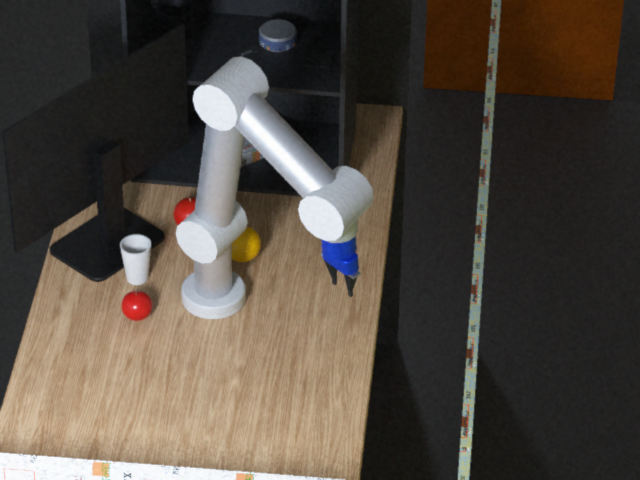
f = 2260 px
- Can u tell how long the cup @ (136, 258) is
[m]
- Approx. 0.11 m.
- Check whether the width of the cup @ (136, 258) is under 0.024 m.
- Nope.
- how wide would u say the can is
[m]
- Approx. 0.08 m.
